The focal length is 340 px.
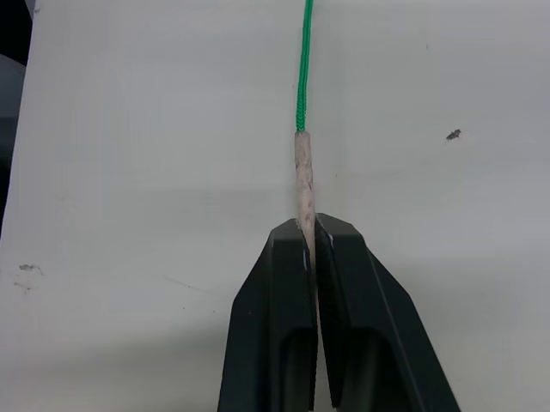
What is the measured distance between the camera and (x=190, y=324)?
0.10 meters

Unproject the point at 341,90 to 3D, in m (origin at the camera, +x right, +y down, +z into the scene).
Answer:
(0.023, -0.040, 0.118)

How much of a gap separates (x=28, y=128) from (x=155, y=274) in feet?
0.23

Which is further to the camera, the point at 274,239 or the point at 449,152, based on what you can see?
the point at 449,152

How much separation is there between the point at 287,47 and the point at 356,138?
0.138ft

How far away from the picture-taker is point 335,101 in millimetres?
116

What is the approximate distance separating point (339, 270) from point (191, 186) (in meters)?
0.06

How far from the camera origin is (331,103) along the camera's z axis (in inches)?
4.56

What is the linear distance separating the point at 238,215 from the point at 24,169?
7.4 centimetres

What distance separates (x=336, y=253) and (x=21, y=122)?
4.69 inches

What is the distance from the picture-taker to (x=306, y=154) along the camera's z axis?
4.28 inches

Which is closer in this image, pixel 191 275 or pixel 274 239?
pixel 274 239

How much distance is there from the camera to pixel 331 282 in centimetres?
7.0

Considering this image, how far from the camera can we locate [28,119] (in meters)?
0.12

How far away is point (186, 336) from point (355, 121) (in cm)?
8.7

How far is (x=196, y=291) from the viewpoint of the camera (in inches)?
4.02

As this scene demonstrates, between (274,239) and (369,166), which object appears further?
(369,166)

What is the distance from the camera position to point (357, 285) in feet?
0.21

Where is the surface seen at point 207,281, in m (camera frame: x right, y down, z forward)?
(-0.021, 0.024, 0.103)

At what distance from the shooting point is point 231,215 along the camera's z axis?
0.11m

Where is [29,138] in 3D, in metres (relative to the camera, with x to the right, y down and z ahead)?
(-0.085, -0.023, 0.115)
